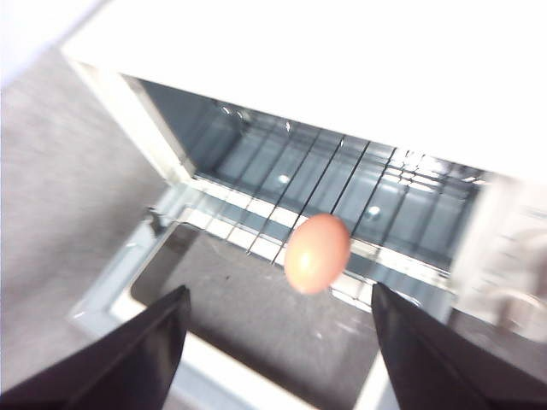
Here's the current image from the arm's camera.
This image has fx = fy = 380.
- Euclidean distance to the egg from fingertips: 16 centimeters
